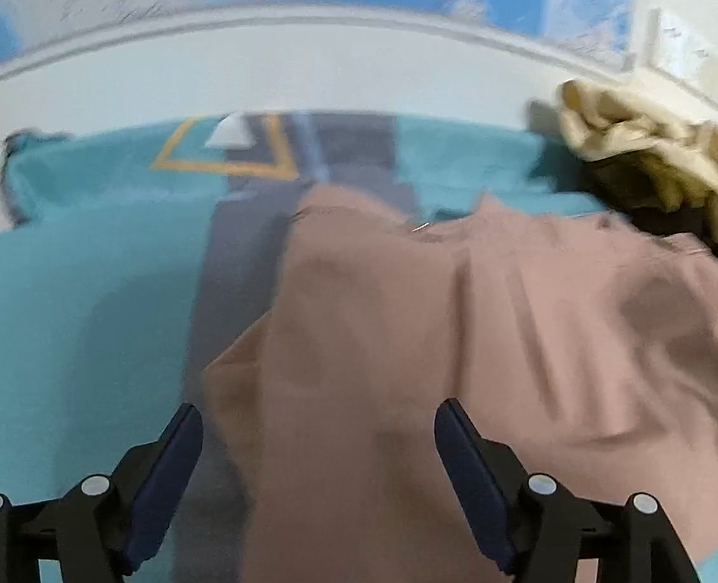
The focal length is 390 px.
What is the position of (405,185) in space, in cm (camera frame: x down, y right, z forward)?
(-9.6, 4.3, 34.6)

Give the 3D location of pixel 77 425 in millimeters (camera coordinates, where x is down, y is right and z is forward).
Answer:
(66, -137, 148)

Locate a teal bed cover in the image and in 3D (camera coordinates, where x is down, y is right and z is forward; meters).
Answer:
[49,327], at (0.022, -0.196, 0.191)

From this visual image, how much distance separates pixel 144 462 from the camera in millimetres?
75

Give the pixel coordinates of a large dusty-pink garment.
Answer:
[475, 353]

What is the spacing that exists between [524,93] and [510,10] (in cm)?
9.6

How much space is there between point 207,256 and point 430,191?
8.05 inches

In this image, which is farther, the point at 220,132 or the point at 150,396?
the point at 220,132

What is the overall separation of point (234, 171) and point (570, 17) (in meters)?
0.398

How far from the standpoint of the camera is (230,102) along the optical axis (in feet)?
1.051

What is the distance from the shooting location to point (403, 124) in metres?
0.358

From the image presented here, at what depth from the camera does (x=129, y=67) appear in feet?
0.887

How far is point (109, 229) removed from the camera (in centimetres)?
27.6

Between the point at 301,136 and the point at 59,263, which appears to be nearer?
the point at 59,263

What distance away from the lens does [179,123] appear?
0.316 m

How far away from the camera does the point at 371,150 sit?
36.2cm

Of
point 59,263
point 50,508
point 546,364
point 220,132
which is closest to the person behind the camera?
point 50,508

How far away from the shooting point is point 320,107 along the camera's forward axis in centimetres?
34.3

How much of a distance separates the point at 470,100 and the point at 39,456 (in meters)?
0.454
